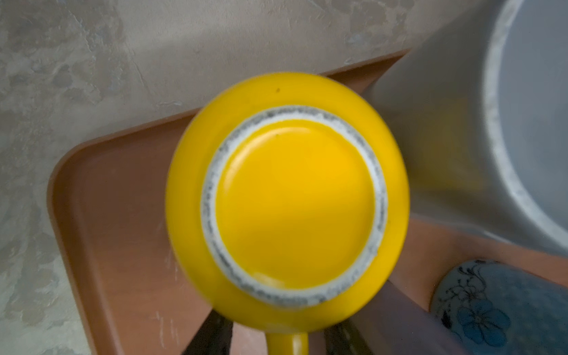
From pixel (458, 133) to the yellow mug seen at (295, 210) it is 46 mm.
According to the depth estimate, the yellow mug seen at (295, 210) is 65 mm from the camera.
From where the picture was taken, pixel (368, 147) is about 66 mm away.
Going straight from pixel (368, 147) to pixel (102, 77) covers 180 mm.
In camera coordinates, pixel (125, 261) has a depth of 151 mm.
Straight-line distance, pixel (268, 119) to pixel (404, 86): 53 mm.
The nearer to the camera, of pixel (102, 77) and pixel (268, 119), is pixel (268, 119).
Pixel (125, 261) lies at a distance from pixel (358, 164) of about 164 mm.
